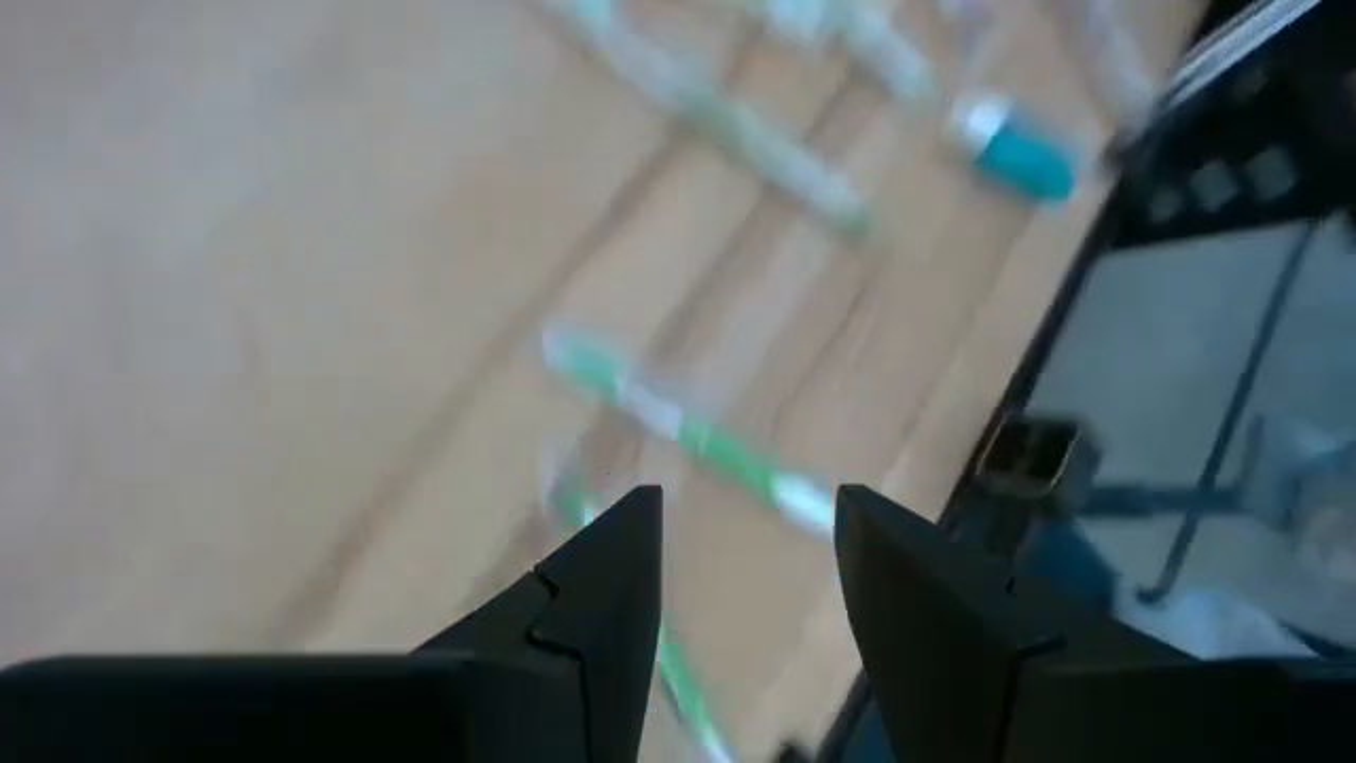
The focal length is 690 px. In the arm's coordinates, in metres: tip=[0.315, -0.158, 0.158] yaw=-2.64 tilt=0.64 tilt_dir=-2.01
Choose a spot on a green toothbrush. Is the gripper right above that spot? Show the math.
Green toothbrush: pixel (689, 433)
Going straight down, the gripper lands at: (482, 444)
Gap right in the image ≈ 0.084 m
Gap up in the image ≈ 0.002 m
Image right, in the arm's axes = (cos(yaw), sin(yaw)) = (cos(-2.64), sin(-2.64)) = (-0.877, -0.481)
Image up, in the arm's axes = (-sin(yaw), cos(yaw)) = (0.481, -0.877)
Move = gap right × image right + gap up × image up = 0.084 × (-0.877, -0.481) + 0.002 × (0.481, -0.877) = (-0.073, -0.042) m
Goal = tip + move = (0.315, -0.158) + (-0.073, -0.042) = (0.242, -0.200) m
Distance to move = √((-0.073)² + (-0.042)²) = 0.084 m
Lined up (within 0.02 m)? 0.084 ≥ 0.02, so no
